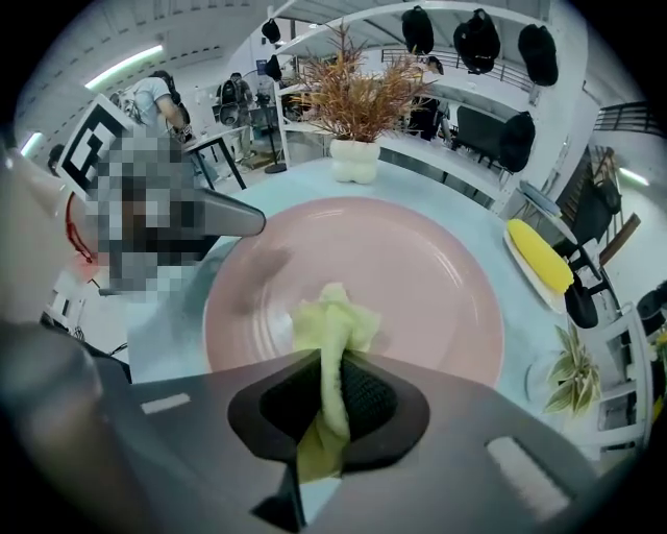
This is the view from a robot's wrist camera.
[request] Find a plate and give the pixel.
[reply] (417,262)
[request] Which is farther away in this picture, the surface at (458,344) or the surface at (257,235)?
[reply] the surface at (257,235)
[request] Find the depth of the surface at (441,319). Use m.
[reply] 0.124 metres
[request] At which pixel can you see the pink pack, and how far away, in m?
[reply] no pink pack in this image
[request] How far is the crumpled yellow cloth at (331,323) from the surface at (348,285) in m?
[reply] 0.055 metres
